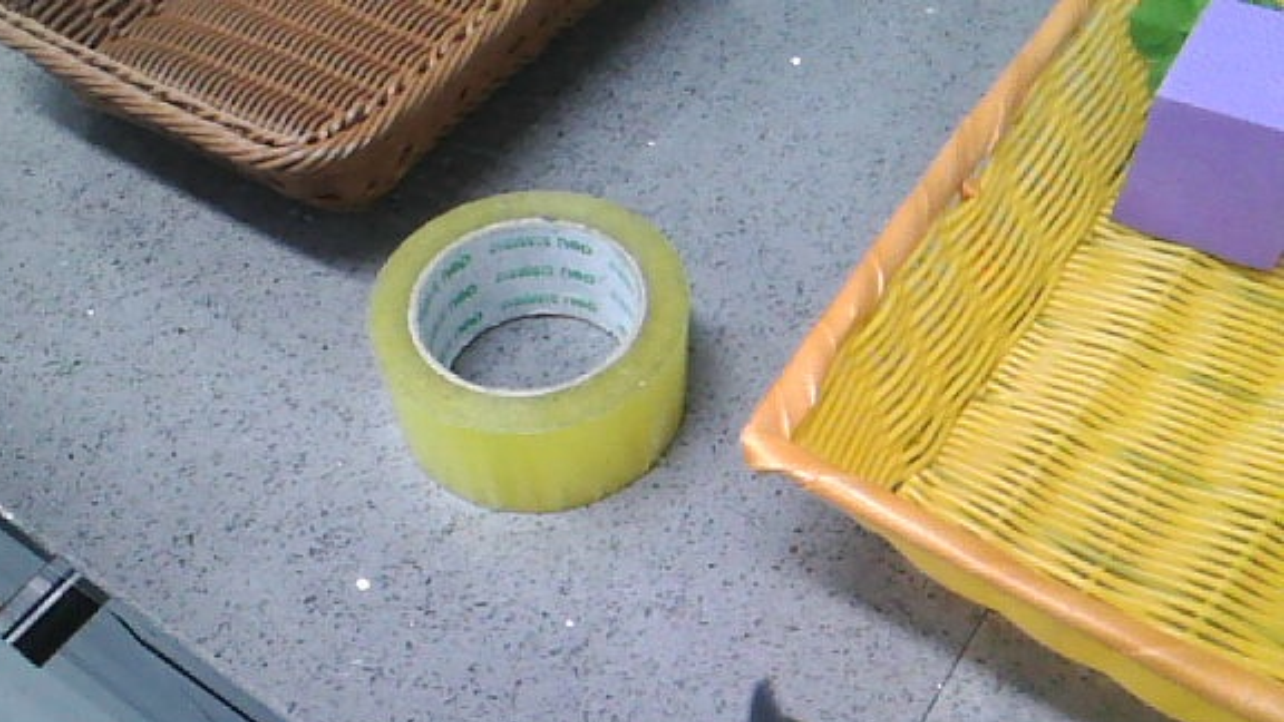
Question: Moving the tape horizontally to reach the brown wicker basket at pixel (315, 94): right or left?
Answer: Left

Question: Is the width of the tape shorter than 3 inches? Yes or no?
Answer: No

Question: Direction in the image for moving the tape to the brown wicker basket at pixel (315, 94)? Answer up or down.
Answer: Up

